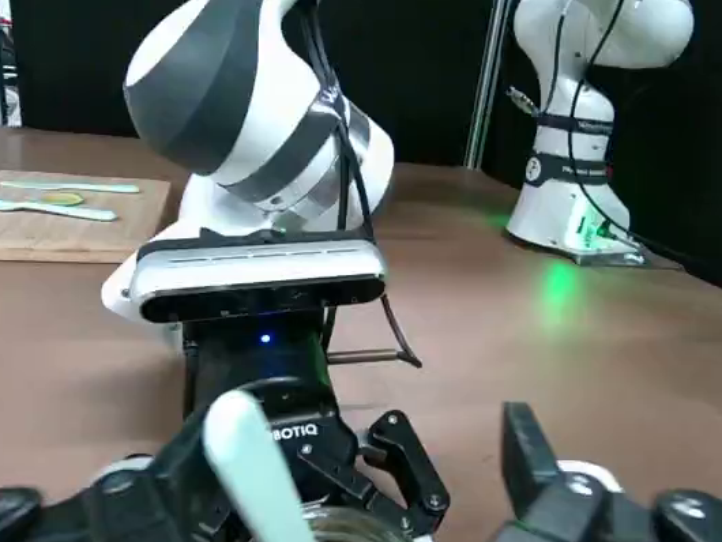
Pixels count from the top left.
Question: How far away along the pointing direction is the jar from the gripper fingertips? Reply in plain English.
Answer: Approx. 3.6 cm.

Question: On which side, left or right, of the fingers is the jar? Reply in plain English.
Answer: Left.

